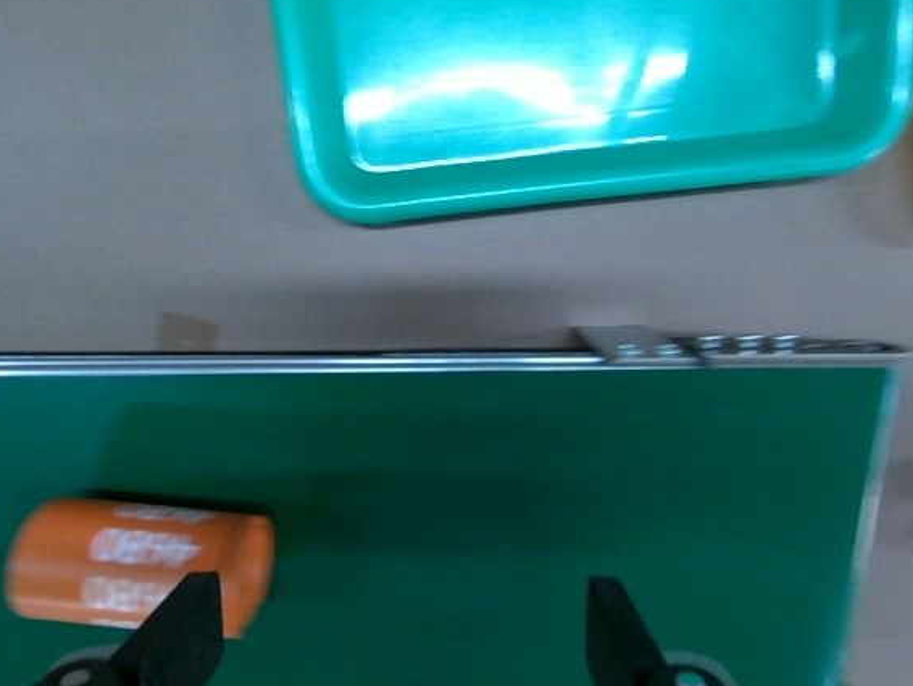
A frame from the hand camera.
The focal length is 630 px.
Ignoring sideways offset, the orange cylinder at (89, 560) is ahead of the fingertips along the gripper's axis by 0.06 m.
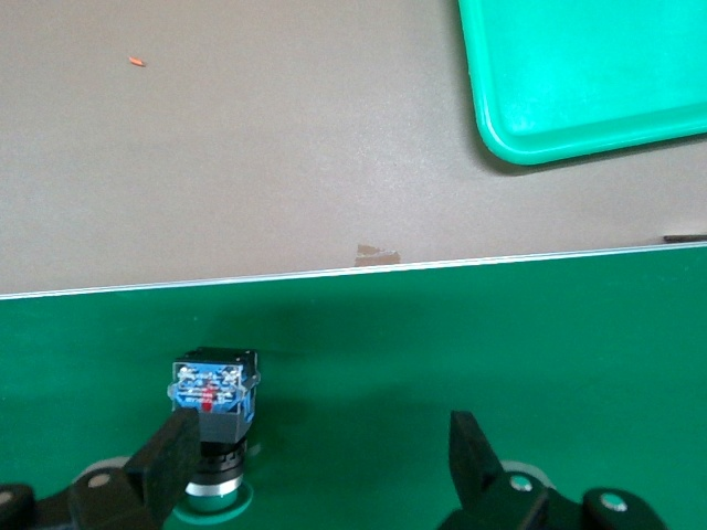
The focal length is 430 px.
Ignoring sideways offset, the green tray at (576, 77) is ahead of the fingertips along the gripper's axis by 0.13 m.
